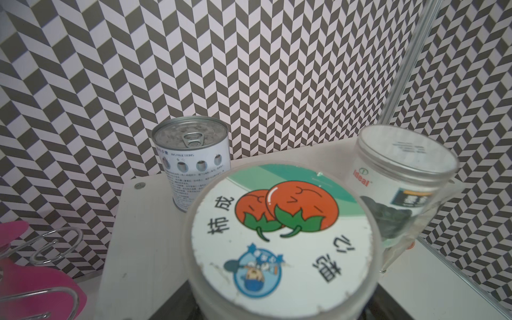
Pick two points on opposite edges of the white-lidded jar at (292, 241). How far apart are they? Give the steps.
Physical size ≈ 8.5 cm
Edge pixels: (183, 241), (380, 241)
Size in the image = 380 - 183 = 197 px
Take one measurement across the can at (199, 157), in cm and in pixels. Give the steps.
Physical size ≈ 6.8 cm
Edge pixels: (164, 170), (228, 147)
Size in the image = √((228 - 164)² + (170 - 147)²) = 68 px
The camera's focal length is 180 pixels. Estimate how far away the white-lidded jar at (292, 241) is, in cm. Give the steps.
Depth = focal length · physical size / size in the image = 180 · 8.5 / 197 = 7.8 cm
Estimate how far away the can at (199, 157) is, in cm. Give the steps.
Depth = focal length · physical size / size in the image = 180 · 6.8 / 68 = 18.0 cm
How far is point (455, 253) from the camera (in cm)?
59.0
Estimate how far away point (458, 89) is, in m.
0.525
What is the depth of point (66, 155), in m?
0.348
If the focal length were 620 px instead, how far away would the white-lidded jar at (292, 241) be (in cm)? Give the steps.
Depth = focal length · physical size / size in the image = 620 · 8.5 / 197 = 26.8 cm
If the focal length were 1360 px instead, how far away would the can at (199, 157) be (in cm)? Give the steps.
Depth = focal length · physical size / size in the image = 1360 · 6.8 / 68 = 136.0 cm
